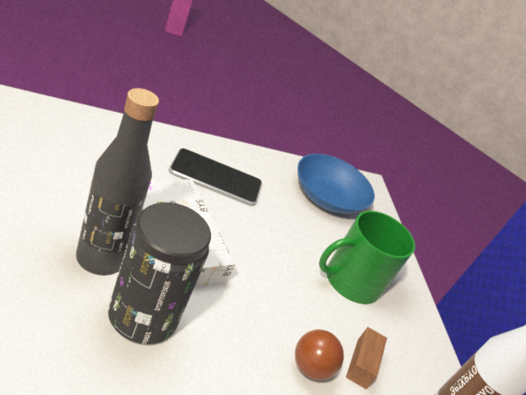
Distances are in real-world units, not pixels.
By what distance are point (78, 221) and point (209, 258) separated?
0.572ft

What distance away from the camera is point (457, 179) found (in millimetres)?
2660

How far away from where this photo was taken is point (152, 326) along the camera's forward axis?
589mm

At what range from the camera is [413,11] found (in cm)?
299.4

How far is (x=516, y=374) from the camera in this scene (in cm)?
56.9

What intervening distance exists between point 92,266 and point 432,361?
454 mm

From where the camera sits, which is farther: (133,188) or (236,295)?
(236,295)

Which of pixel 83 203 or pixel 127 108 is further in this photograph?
pixel 83 203

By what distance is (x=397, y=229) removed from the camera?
0.792 metres

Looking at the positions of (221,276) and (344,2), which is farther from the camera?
(344,2)

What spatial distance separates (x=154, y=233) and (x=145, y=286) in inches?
2.22

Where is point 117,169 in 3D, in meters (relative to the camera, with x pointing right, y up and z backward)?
(-0.147, 0.028, -0.573)

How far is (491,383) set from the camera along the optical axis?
58.6cm

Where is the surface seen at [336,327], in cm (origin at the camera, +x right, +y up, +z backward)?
(9.5, -16.9, -73.3)

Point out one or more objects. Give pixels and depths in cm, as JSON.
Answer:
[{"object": "mug", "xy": [364, 262], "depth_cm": 74.1}, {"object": "bottle", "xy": [118, 188], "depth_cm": 58.0}]

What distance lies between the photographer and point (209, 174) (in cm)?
86.7

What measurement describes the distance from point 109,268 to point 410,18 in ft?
9.026

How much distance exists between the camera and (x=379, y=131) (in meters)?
2.750
